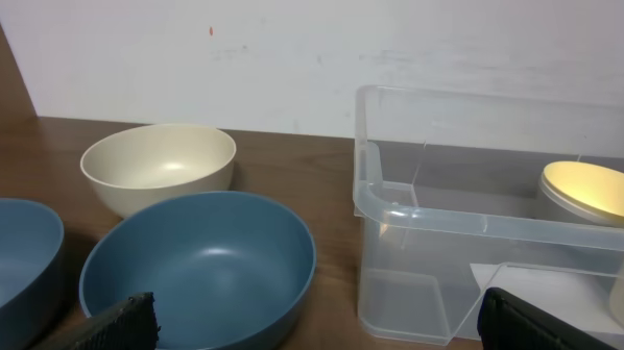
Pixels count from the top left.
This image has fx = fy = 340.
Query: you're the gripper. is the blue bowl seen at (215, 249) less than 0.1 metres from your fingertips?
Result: No
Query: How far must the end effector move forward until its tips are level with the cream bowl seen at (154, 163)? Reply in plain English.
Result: 0.361 metres.
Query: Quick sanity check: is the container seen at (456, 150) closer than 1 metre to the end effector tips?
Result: Yes
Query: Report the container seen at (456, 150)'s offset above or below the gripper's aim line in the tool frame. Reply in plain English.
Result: In the tool frame, the vertical correction needed to align with the container seen at (456, 150) is 0.073 metres down.
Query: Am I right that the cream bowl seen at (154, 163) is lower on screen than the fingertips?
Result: No.
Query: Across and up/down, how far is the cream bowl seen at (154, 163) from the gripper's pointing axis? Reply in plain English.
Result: Move 0.215 metres to the left and 0.100 metres down.
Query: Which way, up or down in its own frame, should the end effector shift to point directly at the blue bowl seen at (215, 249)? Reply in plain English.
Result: In gripper coordinates, the vertical direction toward the blue bowl seen at (215, 249) is down.
